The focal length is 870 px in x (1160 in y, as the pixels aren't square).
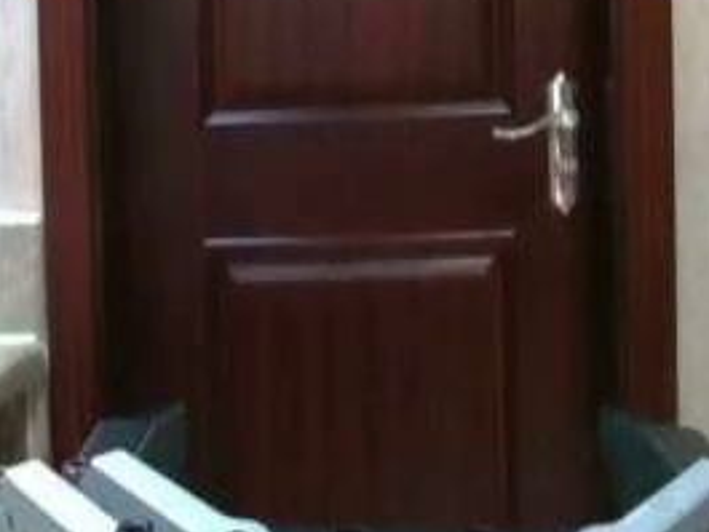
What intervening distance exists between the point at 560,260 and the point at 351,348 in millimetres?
302

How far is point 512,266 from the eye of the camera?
1211mm

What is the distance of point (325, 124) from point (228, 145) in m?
0.136

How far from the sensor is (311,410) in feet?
4.050

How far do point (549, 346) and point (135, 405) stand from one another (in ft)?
1.897

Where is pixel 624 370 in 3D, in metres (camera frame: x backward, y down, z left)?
(-1.121, 0.096, -0.343)

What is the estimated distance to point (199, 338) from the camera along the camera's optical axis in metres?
1.227

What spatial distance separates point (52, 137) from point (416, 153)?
0.482 m

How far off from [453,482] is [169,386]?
40.7 centimetres

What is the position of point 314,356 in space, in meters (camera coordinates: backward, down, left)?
(-1.228, 0.091, 0.056)

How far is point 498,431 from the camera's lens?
1.230 meters

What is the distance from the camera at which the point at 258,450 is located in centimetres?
123.9

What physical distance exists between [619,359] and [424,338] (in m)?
0.260

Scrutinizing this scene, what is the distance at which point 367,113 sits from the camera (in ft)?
3.936

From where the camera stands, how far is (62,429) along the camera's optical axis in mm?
1129

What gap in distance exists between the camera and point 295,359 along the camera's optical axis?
4.032ft

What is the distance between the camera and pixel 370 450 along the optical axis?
1237mm

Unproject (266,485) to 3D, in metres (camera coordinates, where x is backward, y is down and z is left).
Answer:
(-1.243, 0.225, 0.123)
